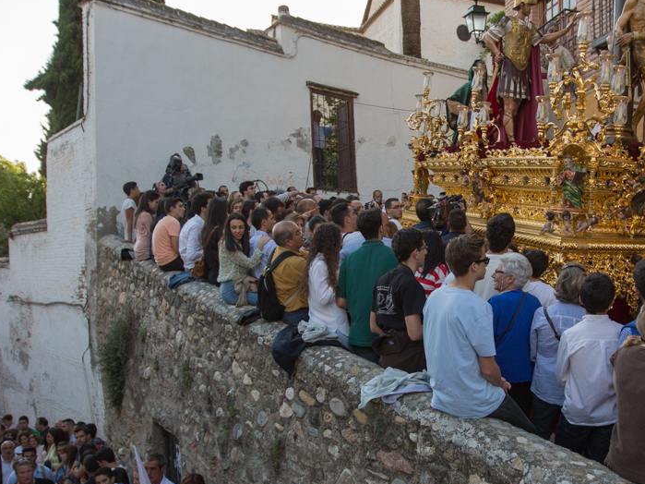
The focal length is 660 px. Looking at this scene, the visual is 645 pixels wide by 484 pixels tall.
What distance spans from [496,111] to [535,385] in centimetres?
496

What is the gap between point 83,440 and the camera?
1013cm

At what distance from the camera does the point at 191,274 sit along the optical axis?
8.29 m

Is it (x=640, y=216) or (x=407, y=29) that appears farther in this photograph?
(x=407, y=29)

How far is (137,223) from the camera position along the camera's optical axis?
10.0m

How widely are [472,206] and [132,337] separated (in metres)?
5.41

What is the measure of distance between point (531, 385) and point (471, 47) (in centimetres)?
1785

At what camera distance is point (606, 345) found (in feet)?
11.3

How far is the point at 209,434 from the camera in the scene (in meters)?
7.17

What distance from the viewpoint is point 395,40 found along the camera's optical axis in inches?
785

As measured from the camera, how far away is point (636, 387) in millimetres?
2710

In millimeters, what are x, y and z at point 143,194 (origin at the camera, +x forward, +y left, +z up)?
(10069, 2467, 641)

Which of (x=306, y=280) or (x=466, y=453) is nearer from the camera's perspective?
(x=466, y=453)

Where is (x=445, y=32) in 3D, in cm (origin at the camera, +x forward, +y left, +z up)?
(2011, -375, 622)

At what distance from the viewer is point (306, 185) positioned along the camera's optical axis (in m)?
14.6

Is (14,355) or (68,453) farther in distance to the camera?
(14,355)

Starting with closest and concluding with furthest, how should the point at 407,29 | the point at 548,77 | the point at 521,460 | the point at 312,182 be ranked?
the point at 521,460
the point at 548,77
the point at 312,182
the point at 407,29

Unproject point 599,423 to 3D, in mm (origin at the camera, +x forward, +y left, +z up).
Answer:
(3540, -1580, -1035)

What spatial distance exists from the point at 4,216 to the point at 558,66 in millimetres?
19186

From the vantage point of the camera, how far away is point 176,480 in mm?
8870

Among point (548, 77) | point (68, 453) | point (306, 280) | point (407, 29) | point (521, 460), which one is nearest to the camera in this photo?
point (521, 460)

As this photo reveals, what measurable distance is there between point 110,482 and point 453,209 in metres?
4.38

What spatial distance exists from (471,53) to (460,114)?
1289 cm
